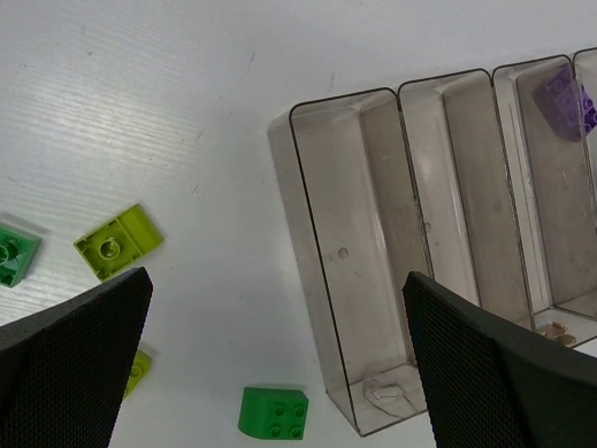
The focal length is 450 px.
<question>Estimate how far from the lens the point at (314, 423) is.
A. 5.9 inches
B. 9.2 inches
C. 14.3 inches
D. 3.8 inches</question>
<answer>C. 14.3 inches</answer>
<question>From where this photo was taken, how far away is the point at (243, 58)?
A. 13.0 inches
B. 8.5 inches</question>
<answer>A. 13.0 inches</answer>
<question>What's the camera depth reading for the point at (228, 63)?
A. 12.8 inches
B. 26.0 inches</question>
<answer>A. 12.8 inches</answer>
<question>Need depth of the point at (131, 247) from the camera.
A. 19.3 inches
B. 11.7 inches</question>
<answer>B. 11.7 inches</answer>
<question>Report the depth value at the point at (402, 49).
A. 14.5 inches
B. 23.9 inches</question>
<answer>A. 14.5 inches</answer>
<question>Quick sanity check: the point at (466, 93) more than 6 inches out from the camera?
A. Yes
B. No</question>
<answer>A. Yes</answer>
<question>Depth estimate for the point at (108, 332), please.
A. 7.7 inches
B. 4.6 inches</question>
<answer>B. 4.6 inches</answer>
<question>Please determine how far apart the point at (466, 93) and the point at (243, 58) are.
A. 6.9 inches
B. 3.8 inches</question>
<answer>A. 6.9 inches</answer>
